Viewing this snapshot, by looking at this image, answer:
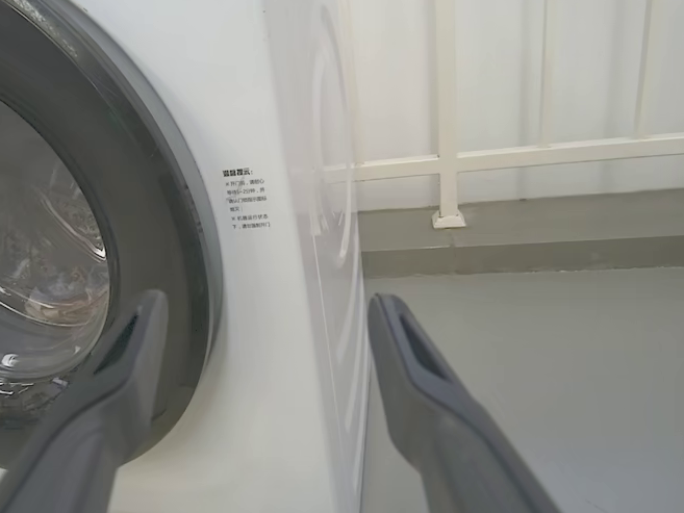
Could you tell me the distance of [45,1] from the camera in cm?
27.6

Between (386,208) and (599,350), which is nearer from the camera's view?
(599,350)

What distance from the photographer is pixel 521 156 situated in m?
1.109

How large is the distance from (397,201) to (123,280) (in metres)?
0.907

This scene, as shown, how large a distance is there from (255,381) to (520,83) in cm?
90.4

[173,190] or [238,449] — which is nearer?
[173,190]

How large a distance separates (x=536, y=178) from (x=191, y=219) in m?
1.030

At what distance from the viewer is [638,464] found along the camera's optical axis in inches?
27.75

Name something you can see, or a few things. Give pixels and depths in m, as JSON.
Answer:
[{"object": "white railing", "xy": [440, 36], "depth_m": 0.994}]

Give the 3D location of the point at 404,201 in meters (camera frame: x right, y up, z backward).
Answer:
(0.145, 0.130, -1.207)

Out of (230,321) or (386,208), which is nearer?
(230,321)

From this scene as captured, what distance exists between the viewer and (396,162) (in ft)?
3.614

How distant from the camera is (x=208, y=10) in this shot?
29.9cm

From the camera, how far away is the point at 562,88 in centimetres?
107.8

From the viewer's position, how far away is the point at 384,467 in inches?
27.36

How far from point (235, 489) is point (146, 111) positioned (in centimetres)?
36.1

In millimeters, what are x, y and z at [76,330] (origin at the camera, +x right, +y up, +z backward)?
(-267, -76, -489)

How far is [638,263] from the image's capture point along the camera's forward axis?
3.603 feet
